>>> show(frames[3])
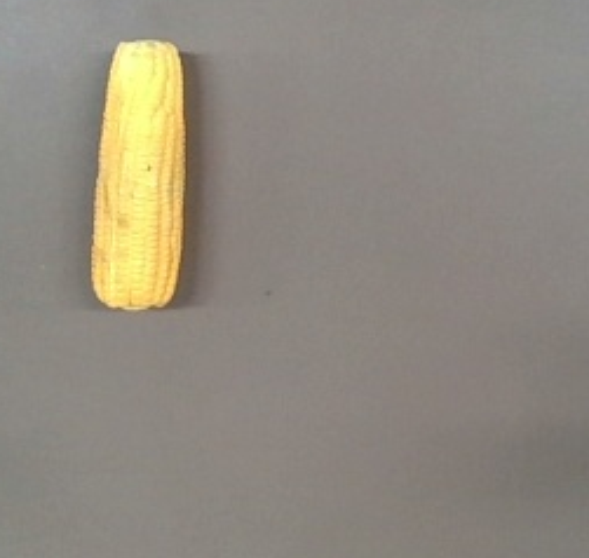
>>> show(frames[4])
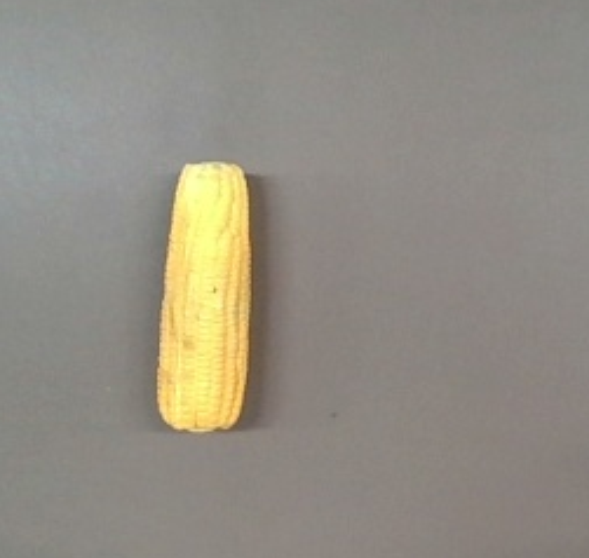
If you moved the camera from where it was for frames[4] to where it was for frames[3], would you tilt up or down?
down
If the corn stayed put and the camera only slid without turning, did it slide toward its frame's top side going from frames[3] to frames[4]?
yes
